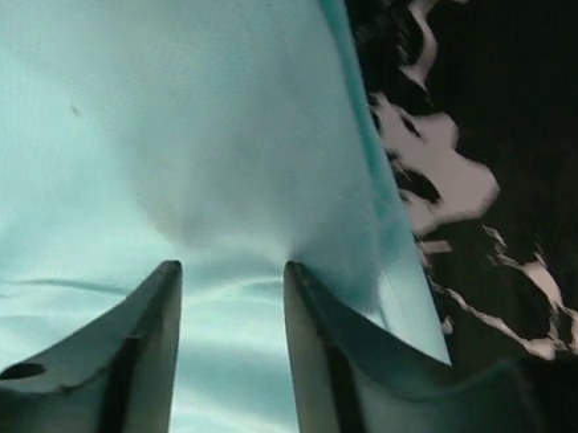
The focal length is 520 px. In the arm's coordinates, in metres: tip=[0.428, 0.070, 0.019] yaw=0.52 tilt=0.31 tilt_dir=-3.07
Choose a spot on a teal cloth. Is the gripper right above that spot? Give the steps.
Teal cloth: pixel (115, 101)
Where the gripper would land: (235, 262)
Offset right in the image: about -0.030 m
Offset up in the image: about 0.048 m
Image right, in the arm's axes = (cos(yaw), sin(yaw)) = (cos(0.52), sin(0.52)) = (0.868, 0.497)
Image up, in the arm's axes = (-sin(yaw), cos(yaw)) = (-0.497, 0.868)
Move = offset right * image right + offset up * image up = -0.030 * (0.868, 0.497) + 0.048 * (-0.497, 0.868) = (-0.050, 0.027) m
Target = tip + move = (0.428, 0.070) + (-0.050, 0.027) = (0.378, 0.097) m
Length of the move = sqrt((-0.050)^2 + 0.027^2) = 0.057 m
Lined up (within 0.02 m)? 0.057 >= 0.02, so no
